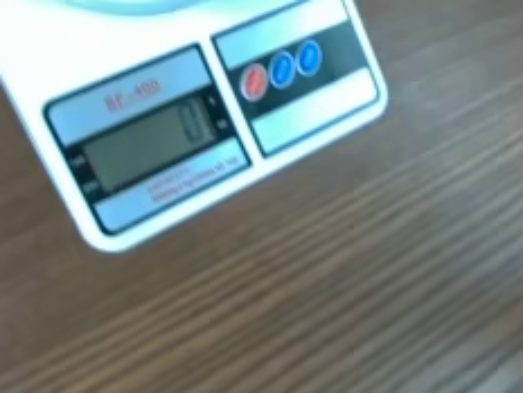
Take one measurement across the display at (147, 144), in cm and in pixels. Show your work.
Physical span: about 5.1 cm
Edge pixels: (93, 170), (209, 116)
Span in the image = sqrt((209 - 93)^2 + (170 - 116)^2) = 128 px
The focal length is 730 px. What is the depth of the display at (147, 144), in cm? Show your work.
Depth = focal length * physical span / span in the image = 730 * 5.1 / 128 = 29.1 cm
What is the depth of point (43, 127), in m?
0.267
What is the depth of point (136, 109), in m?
0.283
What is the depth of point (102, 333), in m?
0.288
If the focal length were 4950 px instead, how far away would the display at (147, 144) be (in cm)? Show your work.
Depth = focal length * physical span / span in the image = 4950 * 5.1 / 128 = 197.2 cm
